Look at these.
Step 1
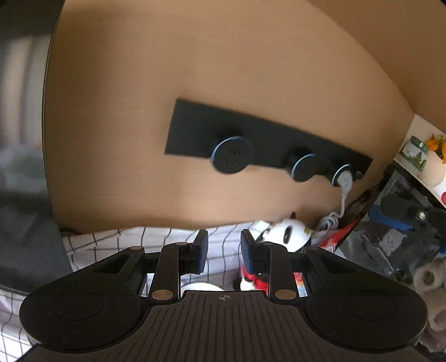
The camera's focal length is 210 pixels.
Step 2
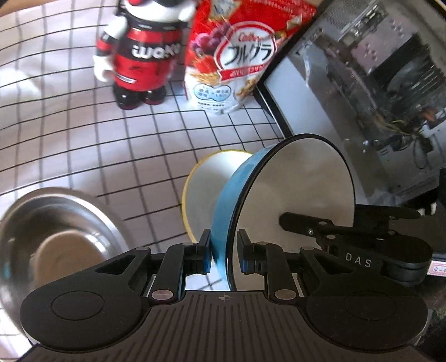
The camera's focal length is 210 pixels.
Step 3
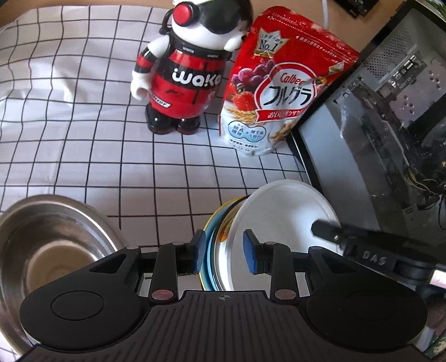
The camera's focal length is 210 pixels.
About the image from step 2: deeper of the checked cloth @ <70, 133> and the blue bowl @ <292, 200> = The checked cloth.
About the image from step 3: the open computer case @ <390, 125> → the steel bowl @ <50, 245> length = 18.7in.
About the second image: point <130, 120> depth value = 11.7in.
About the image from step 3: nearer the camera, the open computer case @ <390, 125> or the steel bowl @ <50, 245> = The steel bowl.
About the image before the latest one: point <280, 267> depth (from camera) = 3.0in.
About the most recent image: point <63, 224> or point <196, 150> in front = Point <63, 224>.
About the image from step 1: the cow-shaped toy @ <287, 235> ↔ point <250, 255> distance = 10.8in.
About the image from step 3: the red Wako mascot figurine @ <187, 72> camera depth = 8.5in.
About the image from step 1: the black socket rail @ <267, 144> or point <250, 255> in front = Point <250, 255>.
